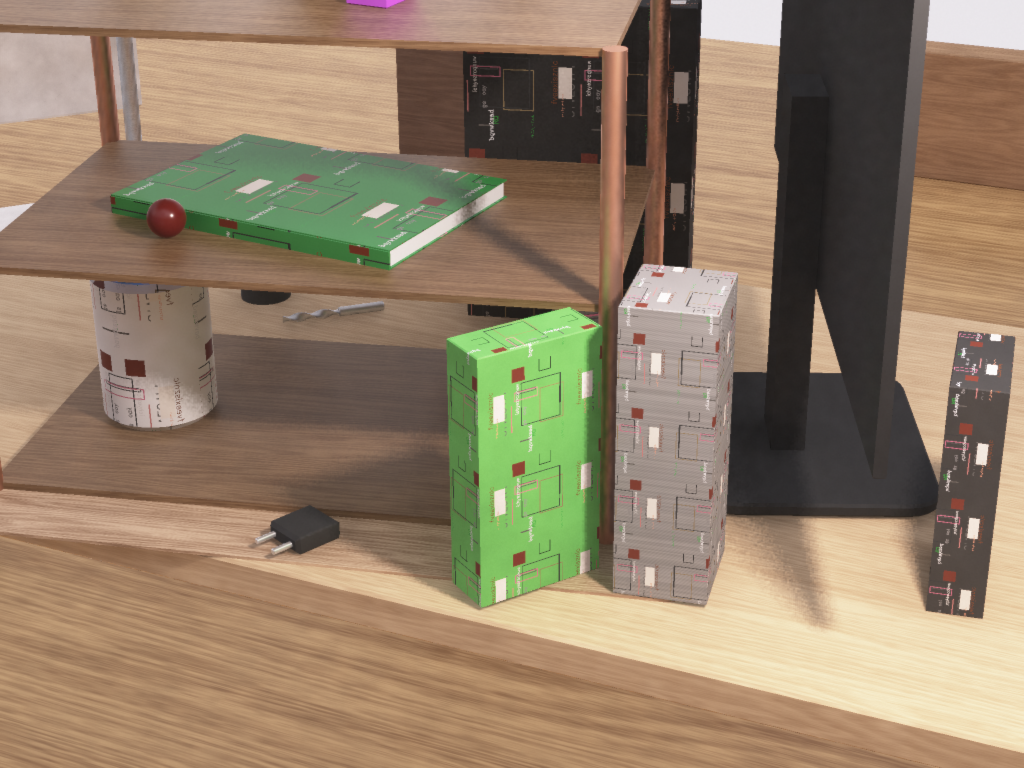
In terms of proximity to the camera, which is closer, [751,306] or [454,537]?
[454,537]

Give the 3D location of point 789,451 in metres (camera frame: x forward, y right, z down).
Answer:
(1.361, 0.205, 0.050)

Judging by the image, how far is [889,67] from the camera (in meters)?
1.01

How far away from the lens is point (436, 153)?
11.571 ft

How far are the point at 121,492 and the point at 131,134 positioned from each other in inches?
78.92

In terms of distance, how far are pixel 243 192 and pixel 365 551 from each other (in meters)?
0.29

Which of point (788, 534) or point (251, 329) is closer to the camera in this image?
point (788, 534)

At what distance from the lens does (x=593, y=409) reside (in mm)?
1177

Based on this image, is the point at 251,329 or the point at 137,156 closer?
the point at 137,156

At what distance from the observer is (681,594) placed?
1190 mm

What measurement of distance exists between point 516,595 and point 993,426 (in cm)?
32.1

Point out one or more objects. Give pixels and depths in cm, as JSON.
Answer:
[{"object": "monitor", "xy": [849, 268], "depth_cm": 115.6}, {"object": "box", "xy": [673, 431], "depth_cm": 114.2}]

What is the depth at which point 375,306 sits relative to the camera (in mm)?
1628

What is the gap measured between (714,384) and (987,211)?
11.594 feet

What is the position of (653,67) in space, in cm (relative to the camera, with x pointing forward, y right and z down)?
(140.0, 10.8, -24.1)

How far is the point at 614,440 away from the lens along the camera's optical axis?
1227 mm

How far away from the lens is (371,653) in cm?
277.0

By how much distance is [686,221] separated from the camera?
5.095 ft
